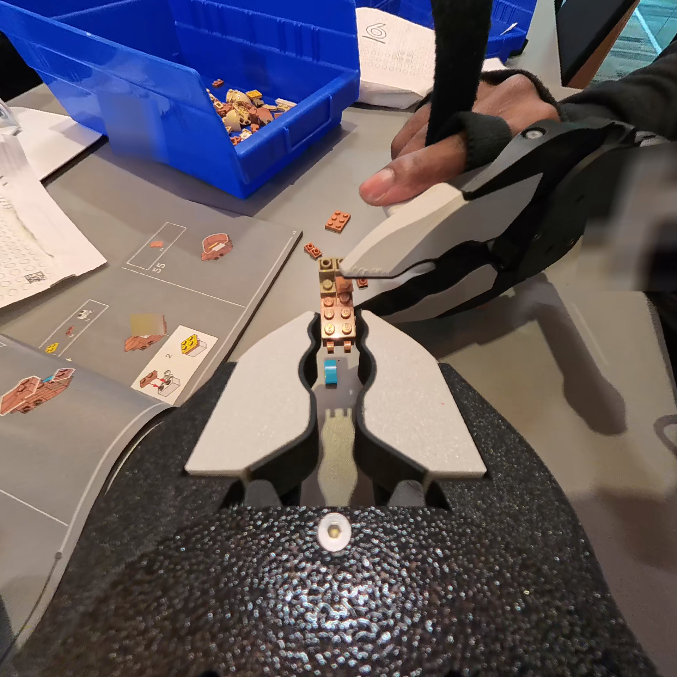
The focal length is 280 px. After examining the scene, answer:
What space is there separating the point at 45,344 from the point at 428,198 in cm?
26.1

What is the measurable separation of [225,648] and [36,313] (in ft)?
0.916

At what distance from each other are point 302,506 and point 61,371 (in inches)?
6.03

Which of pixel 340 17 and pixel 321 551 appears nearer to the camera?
pixel 321 551

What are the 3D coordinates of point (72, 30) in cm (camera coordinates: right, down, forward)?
(-20.2, -23.4, 21.6)

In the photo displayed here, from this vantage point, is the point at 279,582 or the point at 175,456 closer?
the point at 279,582

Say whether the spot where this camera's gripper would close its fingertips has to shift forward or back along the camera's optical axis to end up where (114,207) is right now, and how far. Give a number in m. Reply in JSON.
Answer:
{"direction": "forward", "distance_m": 0.131}

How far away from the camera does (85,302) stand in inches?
8.54

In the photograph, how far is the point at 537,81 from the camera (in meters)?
0.145

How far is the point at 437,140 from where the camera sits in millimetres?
133

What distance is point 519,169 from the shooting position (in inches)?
4.41

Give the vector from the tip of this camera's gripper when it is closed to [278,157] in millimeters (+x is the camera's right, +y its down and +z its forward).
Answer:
(-56, -160, 125)

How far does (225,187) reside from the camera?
0.911ft

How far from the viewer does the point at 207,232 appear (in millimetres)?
256

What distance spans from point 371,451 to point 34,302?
0.946ft

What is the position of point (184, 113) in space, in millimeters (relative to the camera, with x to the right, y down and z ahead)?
(-120, -176, 222)

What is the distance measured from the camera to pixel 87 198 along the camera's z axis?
11.01 inches

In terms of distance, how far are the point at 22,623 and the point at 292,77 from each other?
51.0 centimetres

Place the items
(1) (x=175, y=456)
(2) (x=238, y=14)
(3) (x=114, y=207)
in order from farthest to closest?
(2) (x=238, y=14), (3) (x=114, y=207), (1) (x=175, y=456)

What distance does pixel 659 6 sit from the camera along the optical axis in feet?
9.681

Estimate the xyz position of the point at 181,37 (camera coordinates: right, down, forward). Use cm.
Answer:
(-21.6, -41.2, 38.9)

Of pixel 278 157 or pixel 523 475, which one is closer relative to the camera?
pixel 523 475

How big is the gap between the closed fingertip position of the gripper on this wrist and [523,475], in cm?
9.9

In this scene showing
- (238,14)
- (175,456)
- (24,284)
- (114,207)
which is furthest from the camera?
(238,14)

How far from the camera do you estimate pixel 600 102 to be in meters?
0.218

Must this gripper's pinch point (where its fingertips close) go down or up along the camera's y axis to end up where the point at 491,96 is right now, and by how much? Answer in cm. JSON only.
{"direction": "up", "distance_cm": 11.7}

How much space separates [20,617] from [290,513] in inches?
7.21
